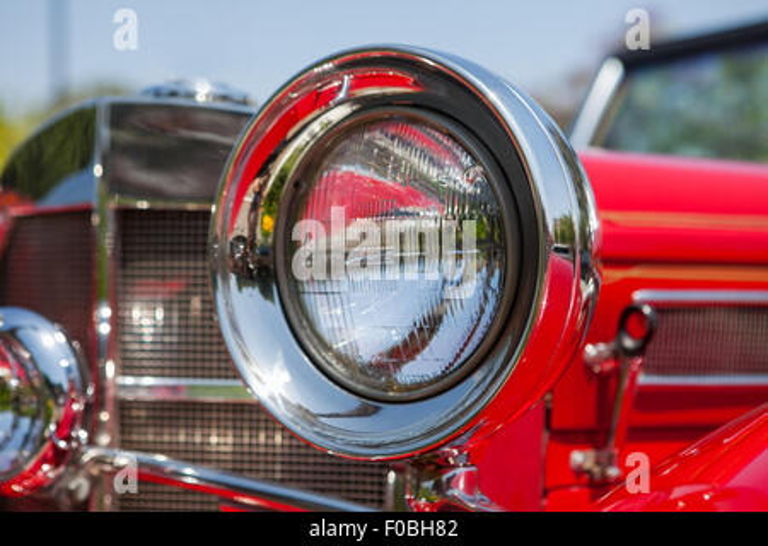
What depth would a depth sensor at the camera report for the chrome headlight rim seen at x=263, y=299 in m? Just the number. 1.062
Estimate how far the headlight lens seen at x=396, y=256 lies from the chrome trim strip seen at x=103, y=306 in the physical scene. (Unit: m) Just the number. 0.395
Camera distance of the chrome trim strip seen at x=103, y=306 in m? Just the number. 1.283
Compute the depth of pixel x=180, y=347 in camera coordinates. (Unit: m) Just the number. 1.289
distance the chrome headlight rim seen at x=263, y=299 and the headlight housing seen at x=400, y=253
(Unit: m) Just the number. 0.128
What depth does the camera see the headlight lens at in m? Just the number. 0.995
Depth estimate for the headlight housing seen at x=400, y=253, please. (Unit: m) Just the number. 0.994
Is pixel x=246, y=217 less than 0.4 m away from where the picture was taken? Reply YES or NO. NO
